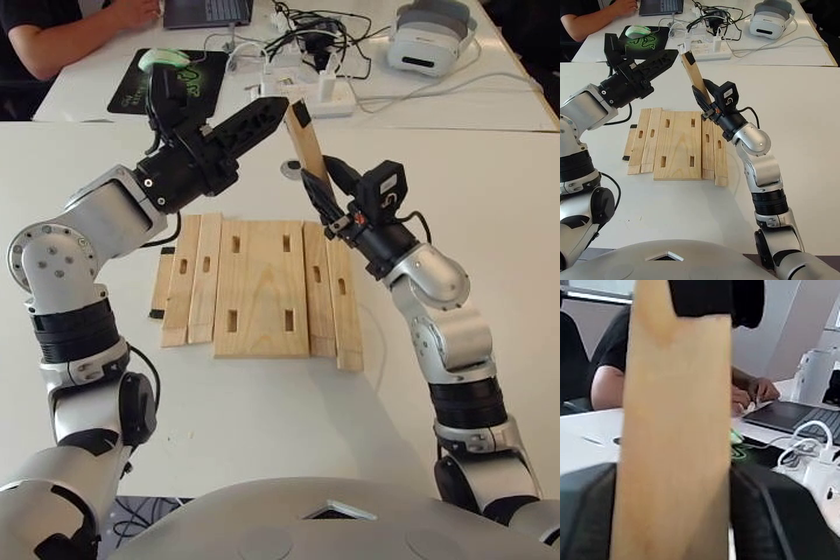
(1) Tell me by how much pixel x=593, y=416 is farther from the camera than the leg near x=676, y=521.
(A) 28.4 inches (B) 13.8 inches
Solution: A
(2) Could you work out the distance between pixel x=714, y=336 and the leg near x=676, y=521?
(A) 1.9 inches (B) 3.6 inches
Solution: A
(3) Between pixel x=757, y=432 and pixel x=632, y=345, which is nearer the lens?
(A) pixel x=757, y=432 (B) pixel x=632, y=345
Solution: B
(4) Tell me the distance between the camera and pixel x=727, y=524.
(A) 6.4 inches (B) 11.7 inches (C) 3.5 inches
Solution: C
(5) Find out if pixel x=714, y=336 is farther than 8.2 inches from the camera
(A) Yes (B) No
Solution: B
(6) In the actual world, pixel x=658, y=391 is how far from pixel x=711, y=416?
Solution: 0.6 inches
(7) From the viewpoint of this shot, is pixel x=658, y=391 under 7 inches away?
(A) Yes (B) No
Solution: A
